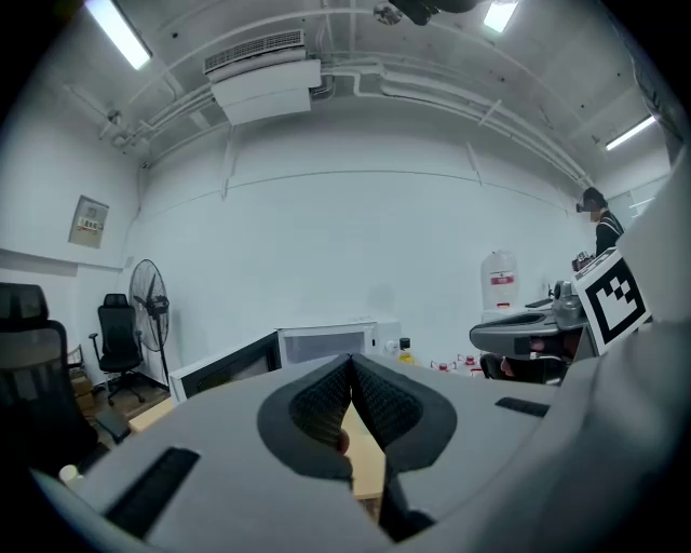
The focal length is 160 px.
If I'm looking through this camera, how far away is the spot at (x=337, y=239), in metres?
It's roughly 1.229 m from the lens.
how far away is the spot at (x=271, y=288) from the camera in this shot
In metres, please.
Depth: 1.177 m.
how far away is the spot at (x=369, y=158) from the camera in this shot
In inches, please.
It's roughly 51.9 in from the lens.
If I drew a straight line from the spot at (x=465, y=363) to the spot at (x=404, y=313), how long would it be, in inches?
Somewhere around 25.2 in.
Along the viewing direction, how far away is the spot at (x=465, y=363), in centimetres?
Roughly 100.0 cm.
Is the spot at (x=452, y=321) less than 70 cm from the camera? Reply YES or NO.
NO
